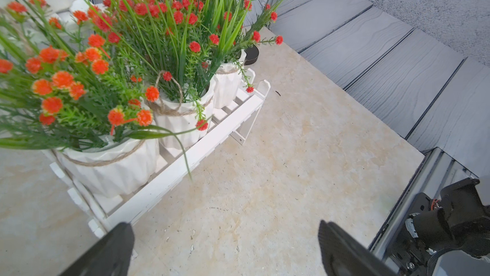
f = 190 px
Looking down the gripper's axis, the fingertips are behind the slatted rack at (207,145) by 16 centimetres.
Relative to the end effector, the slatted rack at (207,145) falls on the left.
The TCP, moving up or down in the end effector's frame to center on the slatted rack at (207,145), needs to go 6 centimetres down.
